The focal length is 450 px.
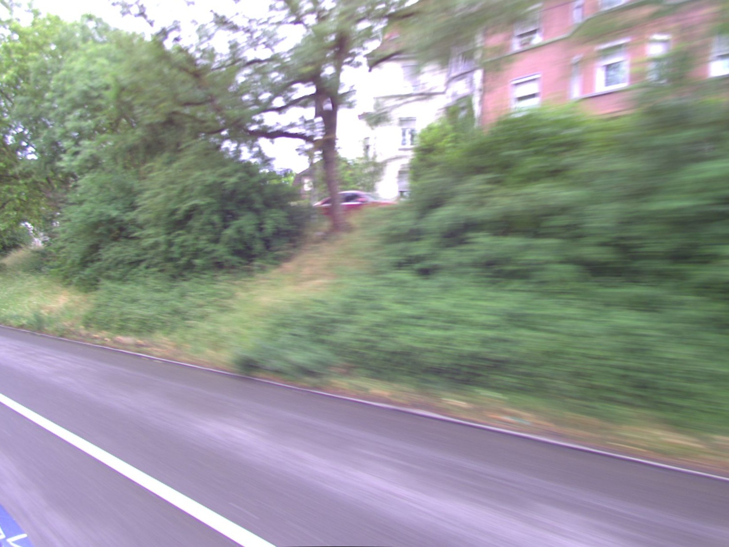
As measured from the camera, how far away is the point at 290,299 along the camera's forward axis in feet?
32.5

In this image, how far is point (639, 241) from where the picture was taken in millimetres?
5390

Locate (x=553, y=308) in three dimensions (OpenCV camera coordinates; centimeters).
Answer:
(242, 44, 599)

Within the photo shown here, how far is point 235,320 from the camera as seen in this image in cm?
1012

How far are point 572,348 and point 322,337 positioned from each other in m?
3.75

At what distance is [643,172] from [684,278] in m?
1.62

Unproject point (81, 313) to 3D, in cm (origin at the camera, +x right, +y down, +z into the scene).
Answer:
(-865, 119, 1343)

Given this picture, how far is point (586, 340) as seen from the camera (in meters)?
5.14

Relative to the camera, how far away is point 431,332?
20.1 ft

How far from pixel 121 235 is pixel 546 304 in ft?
50.3

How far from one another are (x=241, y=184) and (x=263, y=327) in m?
5.30

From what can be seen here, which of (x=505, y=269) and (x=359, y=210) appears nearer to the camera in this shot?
(x=505, y=269)

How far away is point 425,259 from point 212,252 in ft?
21.8

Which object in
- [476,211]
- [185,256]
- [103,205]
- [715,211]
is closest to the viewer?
[715,211]

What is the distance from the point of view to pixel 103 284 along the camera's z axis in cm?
1467

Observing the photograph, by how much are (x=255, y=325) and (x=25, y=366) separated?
4.34 m

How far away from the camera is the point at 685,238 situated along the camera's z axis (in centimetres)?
521

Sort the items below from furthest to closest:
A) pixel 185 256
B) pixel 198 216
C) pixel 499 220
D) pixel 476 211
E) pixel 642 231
pixel 185 256
pixel 198 216
pixel 476 211
pixel 499 220
pixel 642 231

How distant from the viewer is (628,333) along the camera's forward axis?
5.11 metres

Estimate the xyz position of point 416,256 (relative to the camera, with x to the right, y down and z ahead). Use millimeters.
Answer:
(924, -300, 8224)

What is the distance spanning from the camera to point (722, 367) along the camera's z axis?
14.8ft

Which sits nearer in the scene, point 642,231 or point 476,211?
point 642,231

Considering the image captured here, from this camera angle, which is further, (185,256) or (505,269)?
(185,256)
